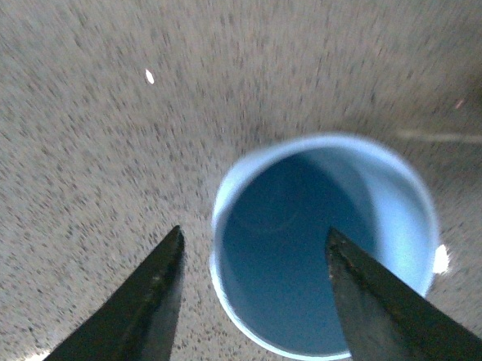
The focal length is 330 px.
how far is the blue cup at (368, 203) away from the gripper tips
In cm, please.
~5.7 cm

